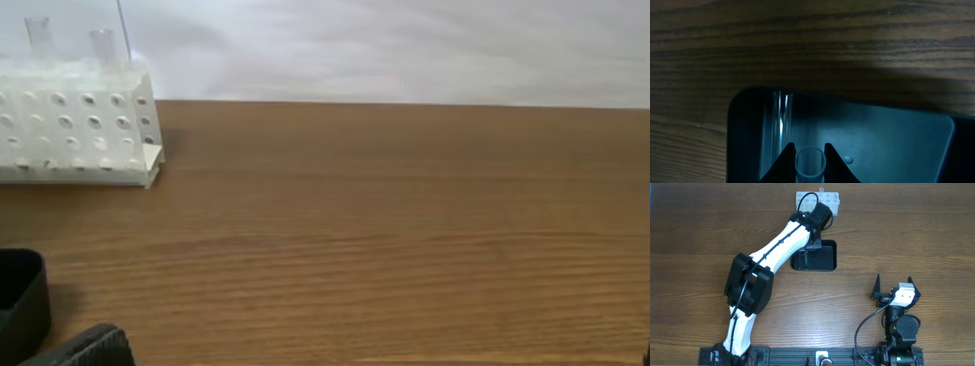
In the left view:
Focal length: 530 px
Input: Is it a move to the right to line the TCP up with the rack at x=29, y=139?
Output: Nope
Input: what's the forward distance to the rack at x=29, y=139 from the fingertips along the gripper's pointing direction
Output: The rack at x=29, y=139: 288 mm.
